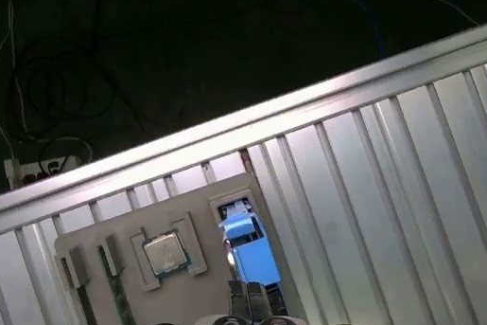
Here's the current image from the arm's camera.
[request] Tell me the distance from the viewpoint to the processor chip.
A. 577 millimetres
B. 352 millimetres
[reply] B
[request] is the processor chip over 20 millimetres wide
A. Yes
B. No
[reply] A
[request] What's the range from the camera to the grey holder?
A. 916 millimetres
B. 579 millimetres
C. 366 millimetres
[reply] C
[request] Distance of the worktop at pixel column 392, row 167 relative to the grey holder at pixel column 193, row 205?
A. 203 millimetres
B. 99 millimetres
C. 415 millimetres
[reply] A
